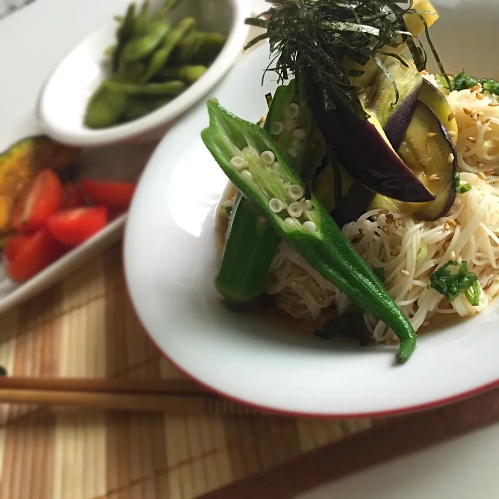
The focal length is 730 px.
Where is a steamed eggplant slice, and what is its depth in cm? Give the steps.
Position in the image: (369, 154)
Endpoints: (312, 100), (422, 202)
Span in pixels = sqrt((422 - 312)^2 + (202 - 100)^2) = 150 px
Actual span ≈ 4.9 cm
Distance = focal length * actual span / span in pixels = 730 * 4.9 / 150 = 23.8 cm
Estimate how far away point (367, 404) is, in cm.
21.2
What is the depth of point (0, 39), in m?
0.438
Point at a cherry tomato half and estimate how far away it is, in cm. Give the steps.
Position in the image: (38, 202)
Endpoints: (20, 232), (56, 174)
Span in pixels = sqrt((56 - 20)^2 + (232 - 174)^2) = 68 px
Actual span ≈ 3.2 cm
Distance = focal length * actual span / span in pixels = 730 * 3.2 / 68 = 34.4 cm
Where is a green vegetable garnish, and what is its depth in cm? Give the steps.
Position in the image: (299, 215)
Endpoints: (207, 103), (413, 350)
Span in pixels = sqrt((413 - 207)^2 + (350 - 103)^2) = 322 px
Actual span ≈ 10.5 cm
Distance = focal length * actual span / span in pixels = 730 * 10.5 / 322 = 23.8 cm
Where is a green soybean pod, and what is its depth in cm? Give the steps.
Position in the image: (146, 88)
Endpoints: (104, 87), (184, 89)
Span in pixels = sqrt((184 - 104)^2 + (89 - 87)^2) = 80 px
Actual span ≈ 4.0 cm
Distance = focal length * actual span / span in pixels = 730 * 4.0 / 80 = 36.5 cm
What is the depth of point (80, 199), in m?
0.350
